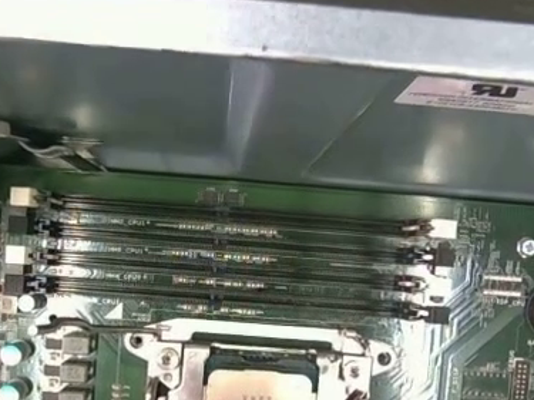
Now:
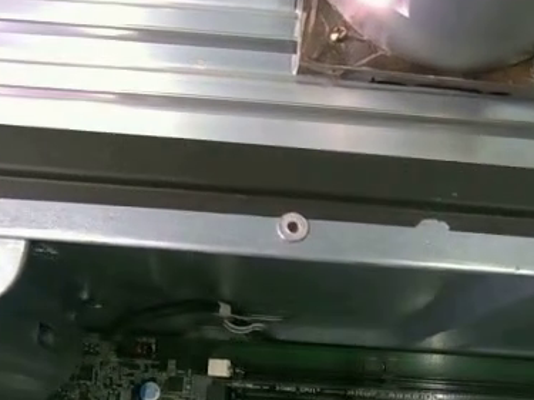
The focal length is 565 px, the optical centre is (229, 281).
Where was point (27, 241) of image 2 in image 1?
out of view
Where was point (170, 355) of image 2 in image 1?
out of view
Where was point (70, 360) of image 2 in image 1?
out of view
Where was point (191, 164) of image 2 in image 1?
out of view
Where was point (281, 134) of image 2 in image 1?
out of view
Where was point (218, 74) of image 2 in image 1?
out of view
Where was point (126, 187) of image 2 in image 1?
out of view
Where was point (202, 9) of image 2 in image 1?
out of view
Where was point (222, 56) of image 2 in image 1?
out of view
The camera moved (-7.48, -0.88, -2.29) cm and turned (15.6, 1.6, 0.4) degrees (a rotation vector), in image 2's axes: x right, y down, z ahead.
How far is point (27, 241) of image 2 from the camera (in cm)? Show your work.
Same point in image 1: out of view, so can't triangulate
Depth by eye ~ 9.2 cm
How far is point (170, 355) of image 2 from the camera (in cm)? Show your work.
Same point in image 1: out of view, so can't triangulate
Depth by eye ~ 23.8 cm
